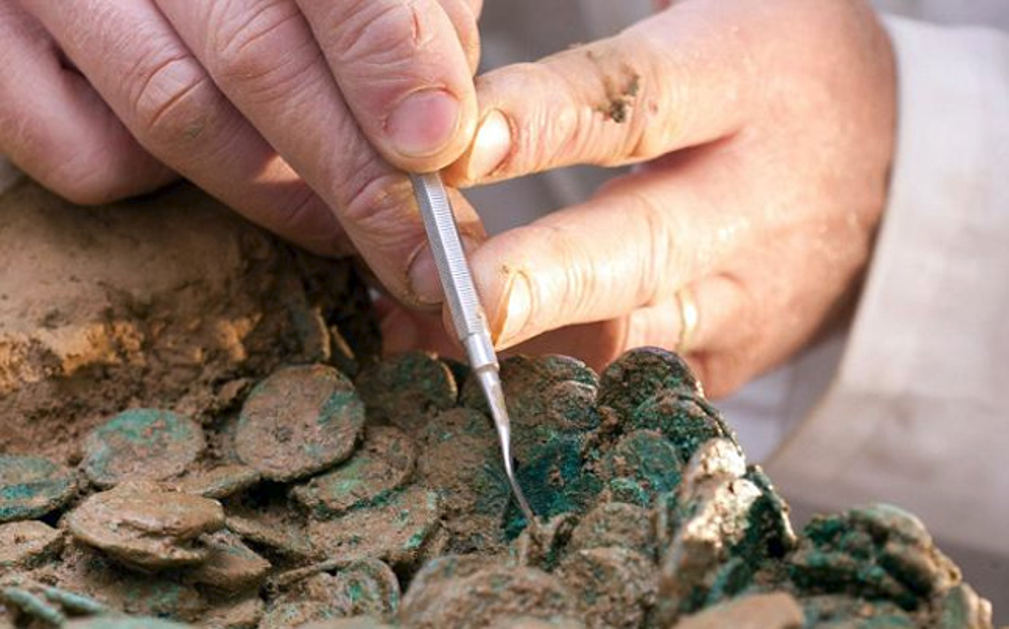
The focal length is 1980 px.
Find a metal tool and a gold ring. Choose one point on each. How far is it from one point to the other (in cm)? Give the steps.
Metal tool: pixel (466, 313), depth ~ 41.1 cm
Gold ring: pixel (685, 318), depth ~ 53.3 cm
Difference across the image ~ 5.7 cm
Depth difference = 53.3 - 41.1 = 12.2 cm
Straight-line distance = sqrt(difference across the image**2 + depth difference**2) = sqrt(5.7**2 + 12.2**2) = 13.5 cm
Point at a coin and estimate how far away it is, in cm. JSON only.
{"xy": [147, 525], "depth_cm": 35.6}
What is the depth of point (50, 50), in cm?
46.3
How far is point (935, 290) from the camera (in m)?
0.551
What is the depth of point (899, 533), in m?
0.315
